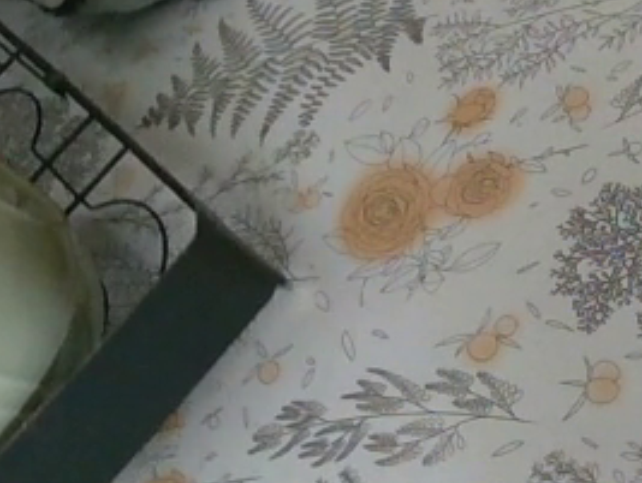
From the lens, pixel 157,34 is about 0.520 metres away.
From the lens, pixel 357,42 is about 0.440 metres away.
From the lens, pixel 99,243 is about 0.463 metres away.
From the lens, pixel 171,243 is about 0.439 metres away.
From the lens, pixel 381,452 is about 0.337 metres away.
From the lens, pixel 253,56 is about 0.473 metres away.
Measured in 3D, the distance from pixel 357,42 to pixel 381,452 is 0.197 metres.
As the crow flies, pixel 253,56 to pixel 171,243 is 0.103 metres.
